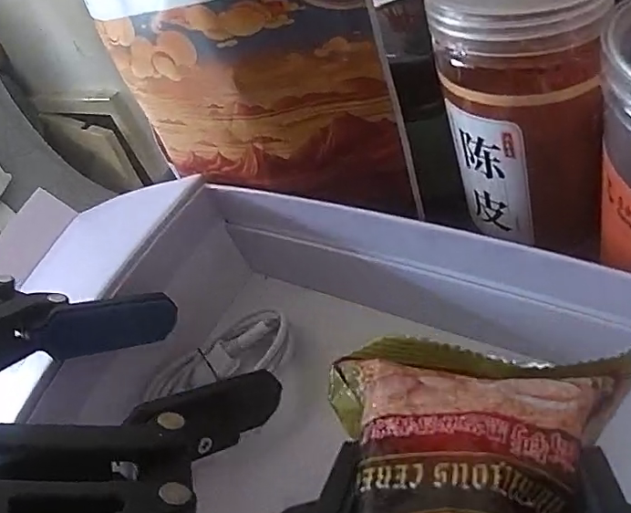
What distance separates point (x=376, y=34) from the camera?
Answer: 17.1 cm
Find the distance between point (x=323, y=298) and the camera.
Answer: 24.4 cm
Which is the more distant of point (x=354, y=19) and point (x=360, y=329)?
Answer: point (x=360, y=329)
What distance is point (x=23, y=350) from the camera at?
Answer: 17.0 cm
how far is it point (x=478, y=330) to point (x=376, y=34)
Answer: 11.0 cm
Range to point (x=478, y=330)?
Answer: 19.5 cm
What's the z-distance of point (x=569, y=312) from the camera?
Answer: 16.0 cm
